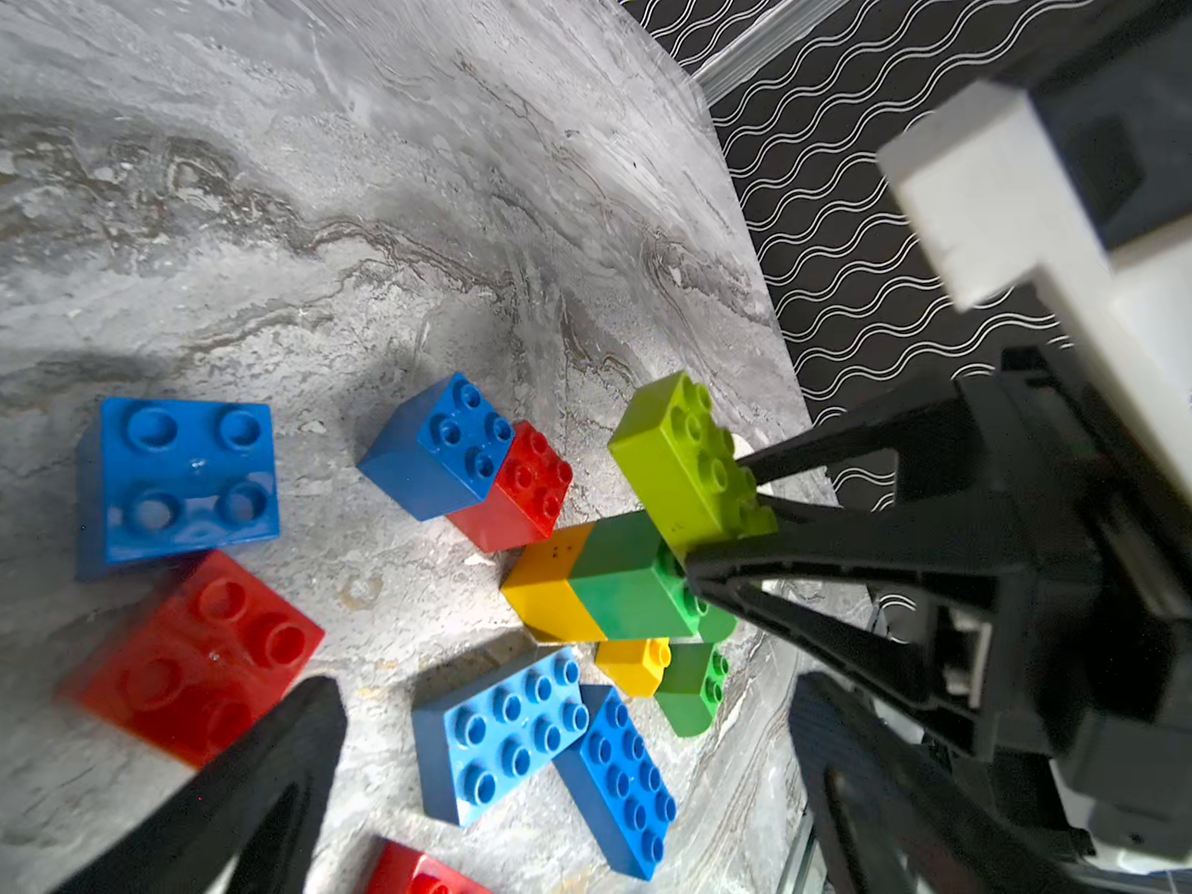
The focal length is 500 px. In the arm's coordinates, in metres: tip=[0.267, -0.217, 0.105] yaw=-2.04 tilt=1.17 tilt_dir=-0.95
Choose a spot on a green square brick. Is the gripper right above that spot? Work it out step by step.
Green square brick: at (690, 690)
Spot straight below the gripper: (339, 708)
Error right in the picture ≈ 0.173 m
Error up in the picture ≈ 0.006 m
Picture right, in the arm's axes = (cos(yaw), sin(yaw)) = (cos(-2.04), sin(-2.04)) = (-0.452, -0.892)
Picture up, in the arm's axes = (-sin(yaw), cos(yaw)) = (0.892, -0.452)
Move = error right × picture right + error up × picture up = 0.173 × (-0.452, -0.892) + 0.006 × (0.892, -0.452) = (-0.073, -0.157) m
Target = tip + move = (0.267, -0.217) + (-0.073, -0.157) = (0.194, -0.374) m
Distance to move = √((-0.073)² + (-0.157)²) = 0.173 m
Lined up (within 0.02 m)? 0.173 ≥ 0.02, so no
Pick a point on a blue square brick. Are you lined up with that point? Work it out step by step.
Blue square brick: at (436, 454)
Spot straight below the gripper: (339, 708)
Error right in the picture ≈ -0.001 m
Error up in the picture ≈ 0.067 m
Picture right, in the arm's axes = (cos(yaw), sin(yaw)) = (cos(-2.04), sin(-2.04)) = (-0.452, -0.892)
Picture up, in the arm's axes = (-sin(yaw), cos(yaw)) = (0.892, -0.452)
Move = error right × picture right + error up × picture up = -0.001 × (-0.452, -0.892) + 0.067 × (0.892, -0.452) = (0.060, -0.029) m
Target = tip + move = (0.267, -0.217) + (0.060, -0.029) = (0.327, -0.246) m
Distance to move = √(0.060² + (-0.029)²) = 0.067 m
Lined up (within 0.02 m)? 0.067 ≥ 0.02, so no
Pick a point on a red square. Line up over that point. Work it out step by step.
Red square: at (193, 675)
Spot straight below the gripper: (339, 708)
Error right in the picture ≈ -0.049 m
Error up in the picture ≈ 0.006 m
Picture right, in the arm's axes = (cos(yaw), sin(yaw)) = (cos(-2.04), sin(-2.04)) = (-0.452, -0.892)
Picture up, in the arm's axes = (-sin(yaw), cos(yaw)) = (0.892, -0.452)
Move = error right × picture right + error up × picture up = -0.049 × (-0.452, -0.892) + 0.006 × (0.892, -0.452) = (0.028, 0.041) m
Target = tip + move = (0.267, -0.217) + (0.028, 0.041) = (0.295, -0.176) m
Distance to move = √(0.028² + 0.041²) = 0.050 m
Already lined up (within 0.02 m)? 0.050 ≥ 0.02, so no
